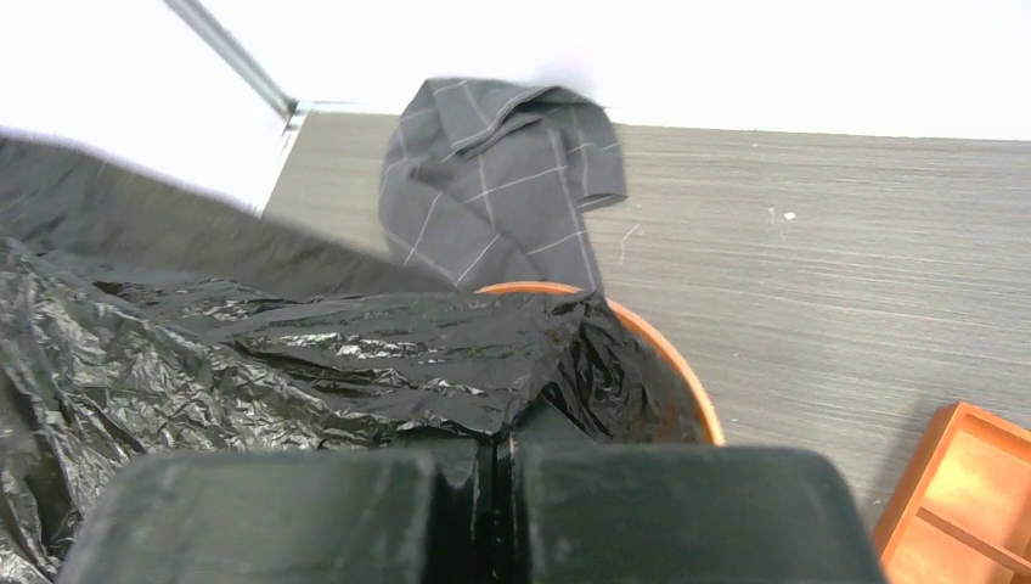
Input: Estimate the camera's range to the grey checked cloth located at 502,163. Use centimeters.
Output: 64 cm from the camera.
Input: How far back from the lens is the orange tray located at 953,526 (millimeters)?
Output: 400 mm from the camera.
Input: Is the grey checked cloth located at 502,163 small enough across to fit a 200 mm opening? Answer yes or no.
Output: no
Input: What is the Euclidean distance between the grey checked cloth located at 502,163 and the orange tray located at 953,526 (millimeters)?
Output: My estimate is 544 mm.
